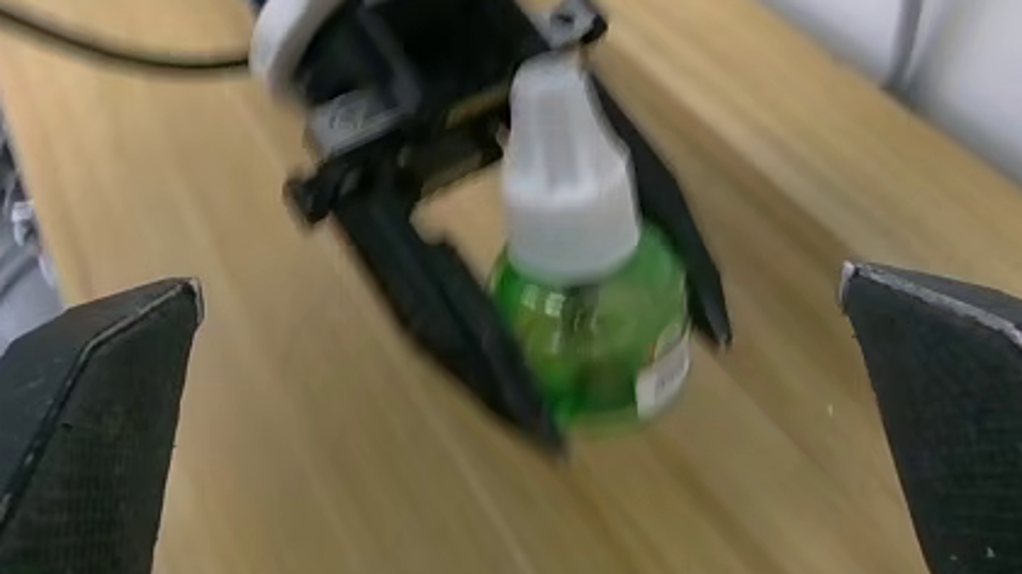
Prompt: Estimate the camera's range to the white cap.
A. 5.0 in
B. 7.2 in
C. 3.5 in
D. 10.4 in
Response: B

Prompt: How far does the bottle at pixel (x=585, y=280) sit from the white cap at pixel (x=570, y=195)? In inches, please.
Response: 0.8 in

Prompt: how long the white cap in real life
A. 4.2 in
B. 1.8 in
C. 2.8 in
Response: B

Prompt: The white cap less wide than 0.4 in?
A. No
B. Yes
Response: A

